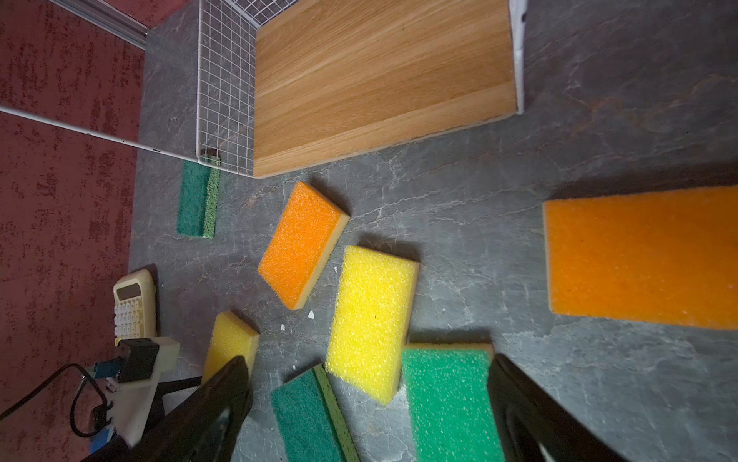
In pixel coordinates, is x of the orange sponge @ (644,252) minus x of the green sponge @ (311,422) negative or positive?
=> Positive.
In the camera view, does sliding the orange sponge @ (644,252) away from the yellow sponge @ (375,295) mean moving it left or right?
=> Right.
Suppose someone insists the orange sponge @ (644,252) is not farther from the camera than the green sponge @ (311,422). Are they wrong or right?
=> Right.
